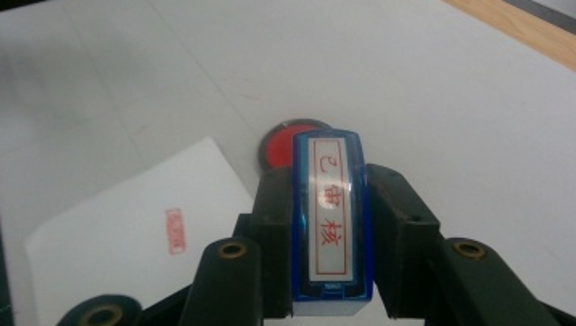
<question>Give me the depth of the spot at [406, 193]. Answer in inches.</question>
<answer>3.3 inches.</answer>
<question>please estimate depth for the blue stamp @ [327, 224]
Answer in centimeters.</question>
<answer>8.5 centimeters.</answer>
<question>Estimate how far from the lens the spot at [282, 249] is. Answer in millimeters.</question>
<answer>75 millimeters.</answer>
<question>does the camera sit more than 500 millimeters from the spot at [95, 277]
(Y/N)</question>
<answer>N.</answer>
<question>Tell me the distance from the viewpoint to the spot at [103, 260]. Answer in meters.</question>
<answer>0.235 meters.</answer>
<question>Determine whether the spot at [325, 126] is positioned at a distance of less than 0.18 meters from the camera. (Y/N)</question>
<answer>N.</answer>
